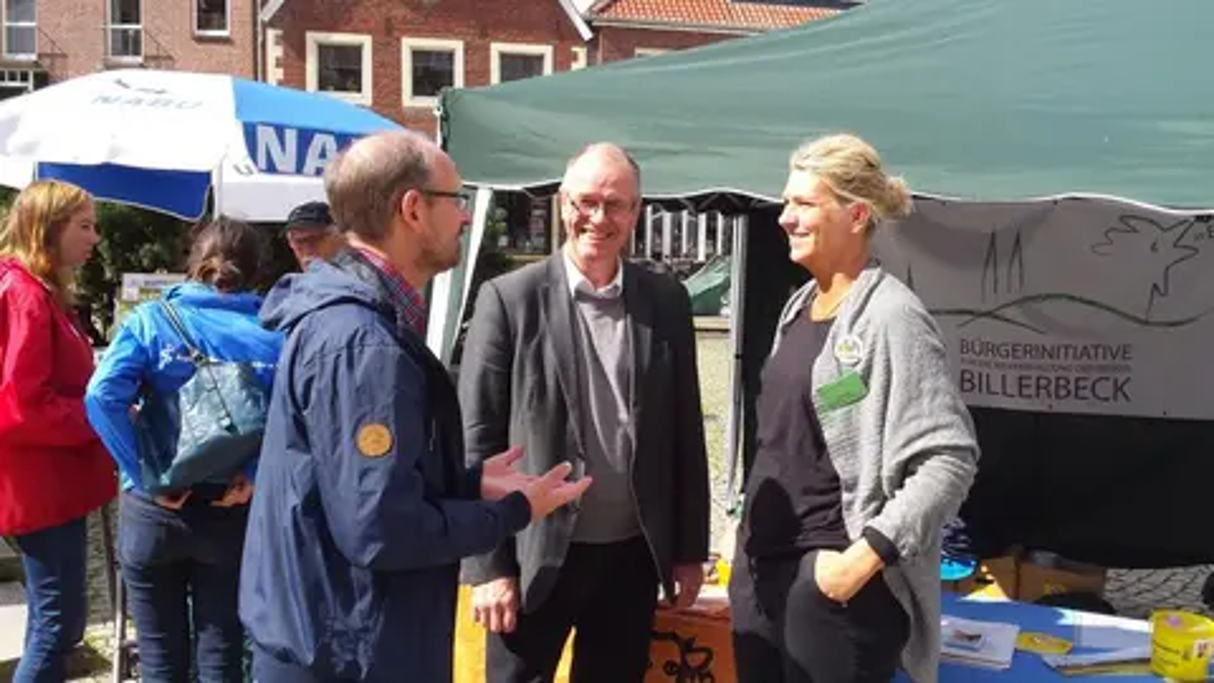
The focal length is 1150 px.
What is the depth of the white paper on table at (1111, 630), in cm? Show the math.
Opposite edges: (1060, 622), (1150, 634)
Real span ~ 23.8 cm
Span in the image = sqrt((1150 - 1060)**2 + (634 - 622)**2) = 91 px
Distance = focal length * real span / span in the image = 1150 * 23.8 / 91 = 300.8 cm
